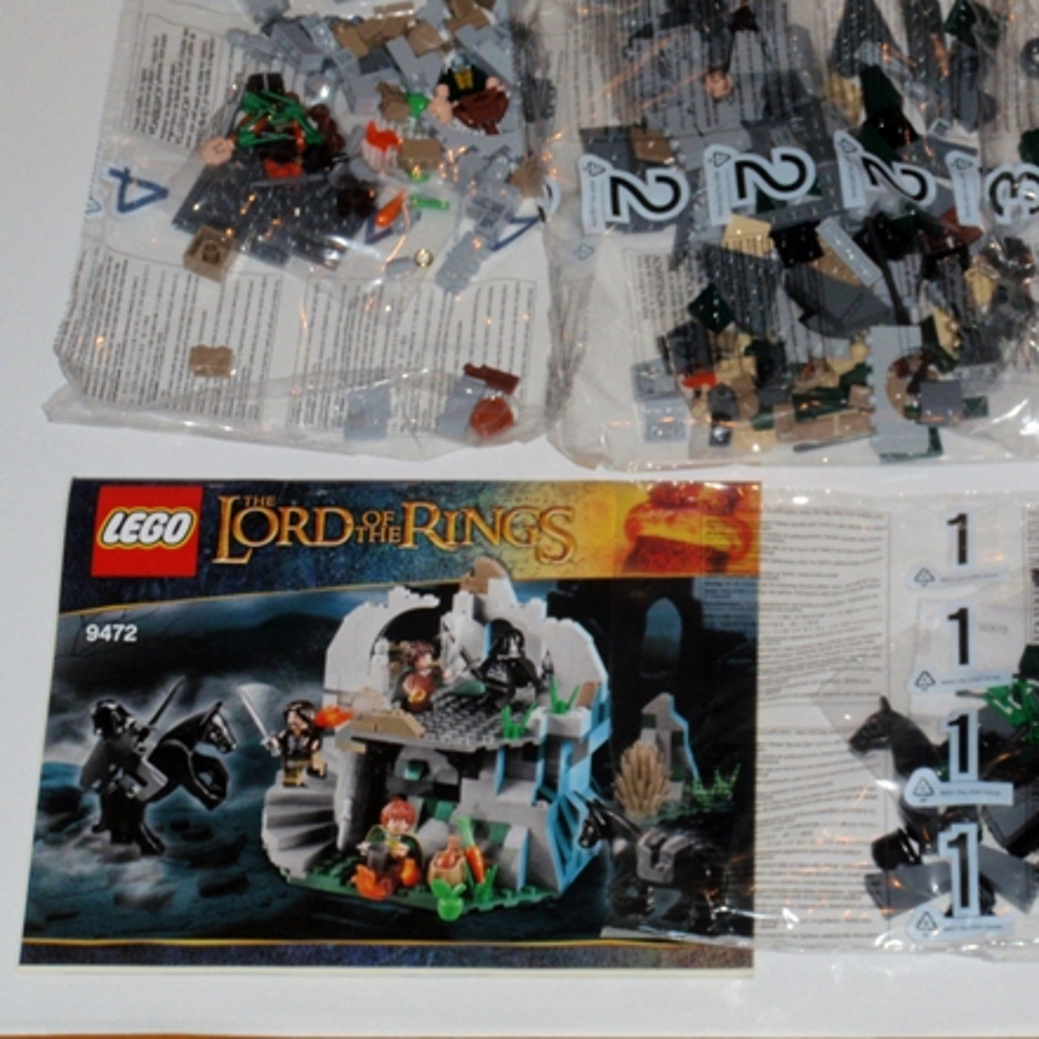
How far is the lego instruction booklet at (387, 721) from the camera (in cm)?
158.1
